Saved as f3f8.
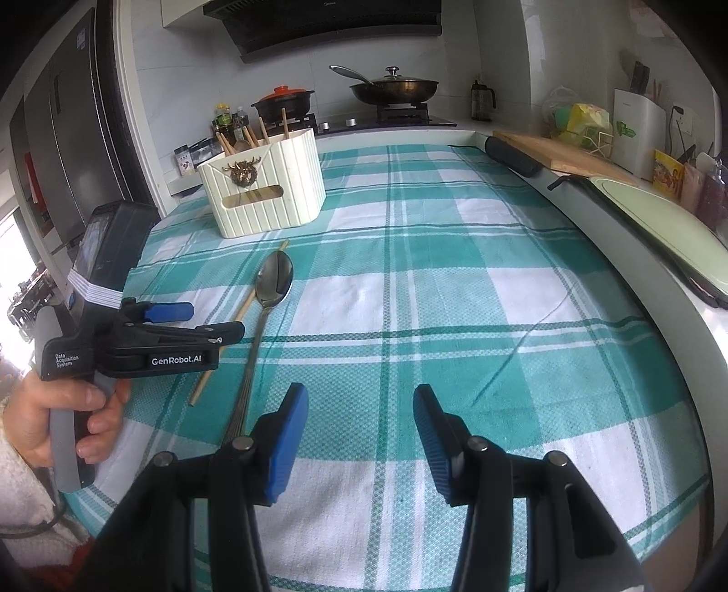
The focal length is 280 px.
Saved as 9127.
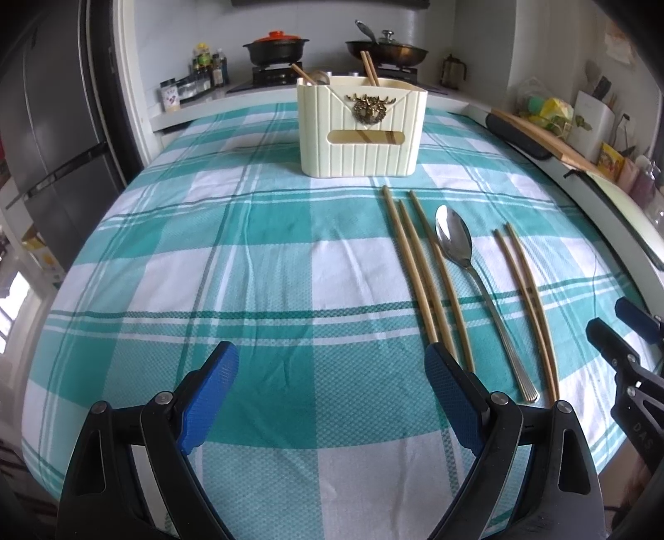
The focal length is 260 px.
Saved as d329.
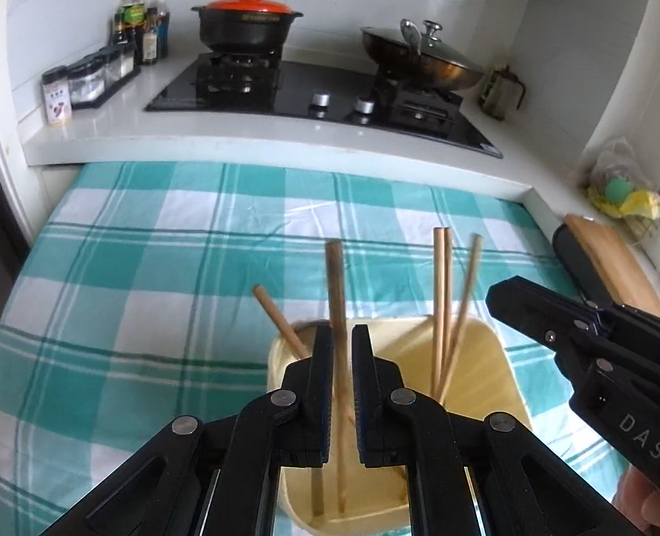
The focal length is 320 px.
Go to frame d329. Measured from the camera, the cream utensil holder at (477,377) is 8.5 inches away.
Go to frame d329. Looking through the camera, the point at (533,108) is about 30.1 inches away.
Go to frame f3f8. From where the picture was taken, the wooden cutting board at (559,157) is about 12.5 inches away.
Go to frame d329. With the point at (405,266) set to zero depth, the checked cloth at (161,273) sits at -3.3 inches.
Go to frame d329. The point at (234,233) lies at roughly 15.5 inches from the camera.
